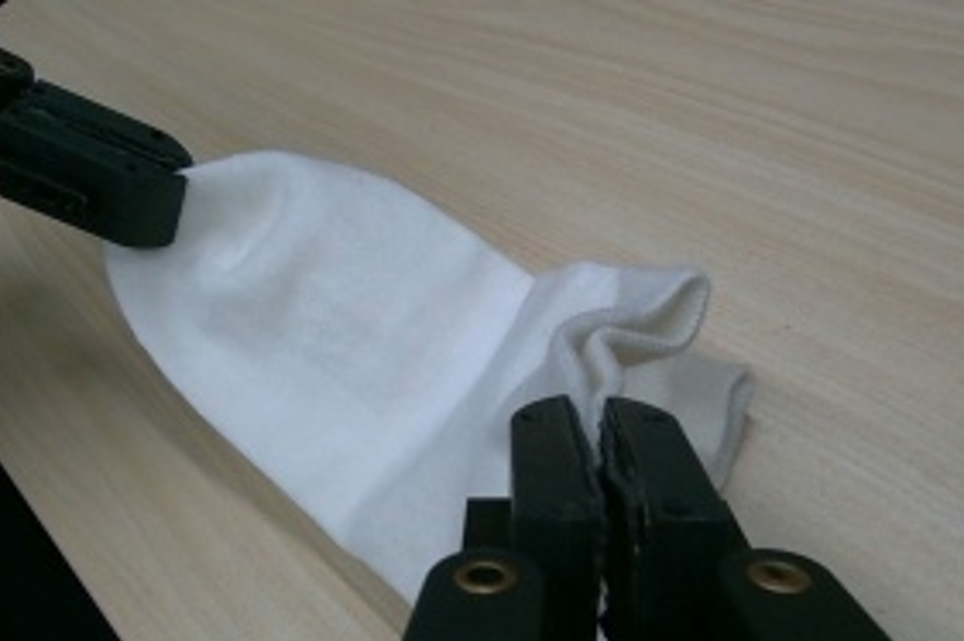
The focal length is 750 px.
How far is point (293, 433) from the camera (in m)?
0.183
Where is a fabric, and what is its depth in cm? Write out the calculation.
Position in the image: (341, 327)
Edge pixels: (359, 557), (459, 226)
Apparent size = √((459 - 359)² + (557 - 226)²) = 346 px
Real size ≈ 8.6 cm
Distance from the camera = focal length × real size / apparent size = 750 × 8.6 / 346 = 18.6 cm
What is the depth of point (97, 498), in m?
0.208
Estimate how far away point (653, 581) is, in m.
0.075
